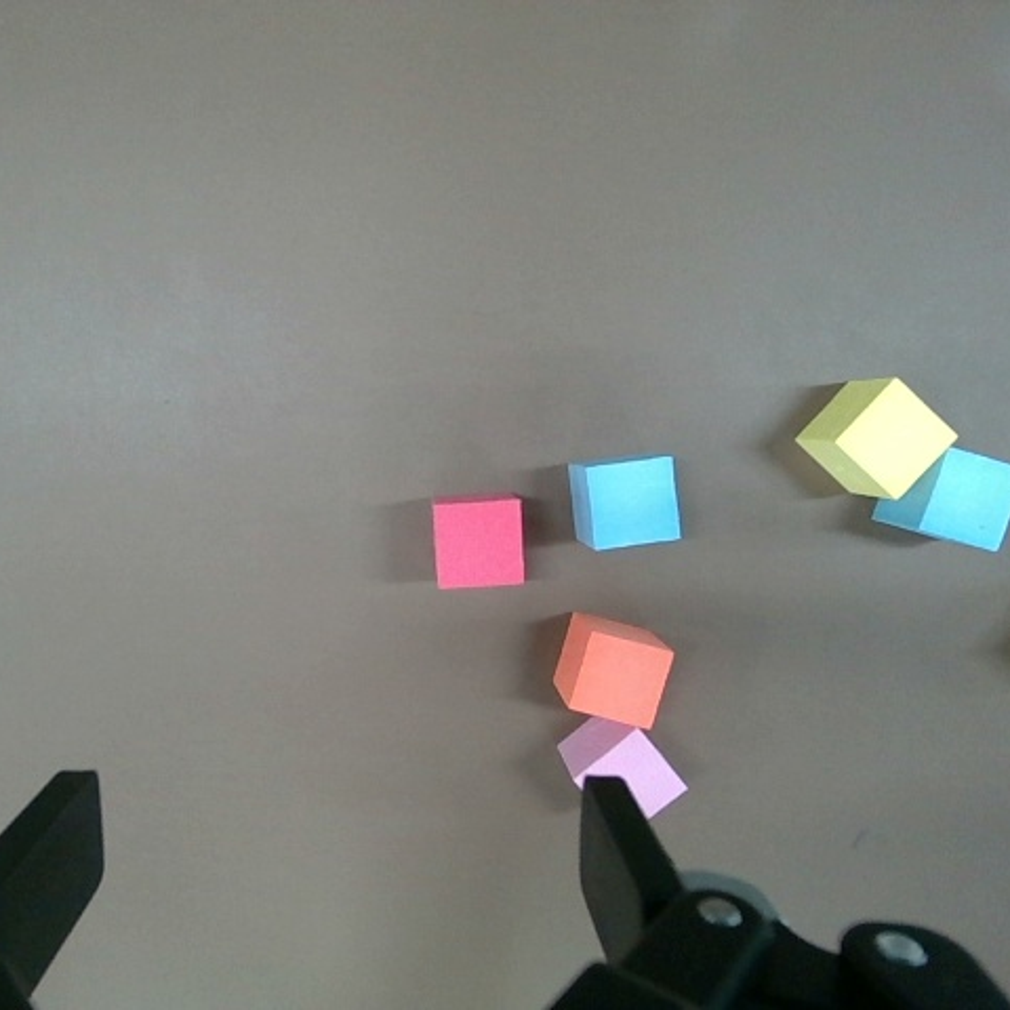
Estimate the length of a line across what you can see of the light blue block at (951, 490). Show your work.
Real size ≈ 6.2 cm
Endpoints: (938, 537), (962, 452)
Apparent size = √((962 − 938)² + (537 − 452)²) = 88 px
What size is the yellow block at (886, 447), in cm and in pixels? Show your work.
Real size ≈ 7.9 cm
Endpoints: (835, 398), (919, 478)
Apparent size = √((919 − 835)² + (478 − 398)²) = 116 px
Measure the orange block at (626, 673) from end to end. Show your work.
Real size ≈ 7.6 cm
Endpoints: (560, 655), (663, 684)
Apparent size = √((663 − 560)² + (684 − 655)²) = 107 px
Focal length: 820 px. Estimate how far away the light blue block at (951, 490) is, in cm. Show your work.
Depth = focal length × real size / apparent size = 820 × 6.2 / 88 = 57.8 cm
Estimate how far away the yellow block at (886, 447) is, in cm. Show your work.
Depth = focal length × real size / apparent size = 820 × 7.9 / 116 = 55.8 cm
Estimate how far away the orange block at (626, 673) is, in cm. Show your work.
Depth = focal length × real size / apparent size = 820 × 7.6 / 107 = 58.2 cm
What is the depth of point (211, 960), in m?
0.668
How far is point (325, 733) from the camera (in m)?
0.648
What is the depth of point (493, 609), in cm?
63.9
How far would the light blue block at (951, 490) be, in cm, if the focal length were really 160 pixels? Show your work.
Depth = focal length × real size / apparent size = 160 × 6.2 / 88 = 11.3 cm
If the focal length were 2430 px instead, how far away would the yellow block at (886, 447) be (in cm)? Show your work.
Depth = focal length × real size / apparent size = 2430 × 7.9 / 116 = 165.5 cm
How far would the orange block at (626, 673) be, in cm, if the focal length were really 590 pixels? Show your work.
Depth = focal length × real size / apparent size = 590 × 7.6 / 107 = 41.9 cm
